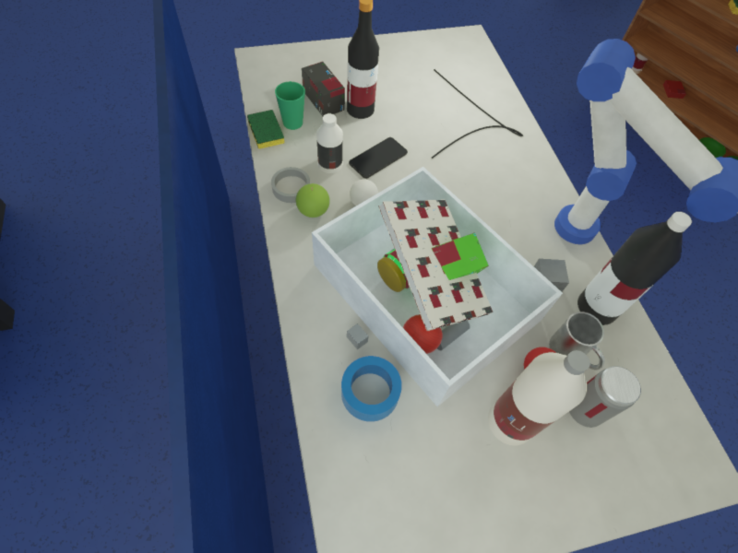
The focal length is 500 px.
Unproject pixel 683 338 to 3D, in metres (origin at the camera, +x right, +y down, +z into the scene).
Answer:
(1.122, 0.222, 1.802)

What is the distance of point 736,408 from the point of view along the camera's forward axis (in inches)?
66.06

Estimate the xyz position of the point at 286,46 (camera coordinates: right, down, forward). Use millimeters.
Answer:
(-244, -680, 1491)

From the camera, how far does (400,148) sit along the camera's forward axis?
1.291 m

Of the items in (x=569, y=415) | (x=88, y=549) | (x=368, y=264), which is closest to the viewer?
(x=569, y=415)

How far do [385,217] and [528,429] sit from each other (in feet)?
1.455

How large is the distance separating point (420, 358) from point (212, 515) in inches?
16.13

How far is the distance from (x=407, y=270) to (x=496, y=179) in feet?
1.641

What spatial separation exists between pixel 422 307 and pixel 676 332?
1.383m

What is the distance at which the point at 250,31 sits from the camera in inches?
101.31

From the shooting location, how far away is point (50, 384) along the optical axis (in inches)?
62.75

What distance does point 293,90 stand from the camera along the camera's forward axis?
1.278 m

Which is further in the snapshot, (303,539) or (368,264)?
(303,539)

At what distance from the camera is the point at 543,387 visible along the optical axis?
728 millimetres

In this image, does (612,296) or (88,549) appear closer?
(612,296)

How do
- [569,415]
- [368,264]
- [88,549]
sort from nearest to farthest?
[569,415] < [368,264] < [88,549]

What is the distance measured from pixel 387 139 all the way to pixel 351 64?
0.660 feet

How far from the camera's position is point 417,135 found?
4.362ft

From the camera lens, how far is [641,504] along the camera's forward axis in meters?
0.889

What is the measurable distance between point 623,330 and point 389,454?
0.563 meters

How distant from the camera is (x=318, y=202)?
1.120m

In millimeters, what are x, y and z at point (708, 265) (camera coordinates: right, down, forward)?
(1326, -41, 1973)
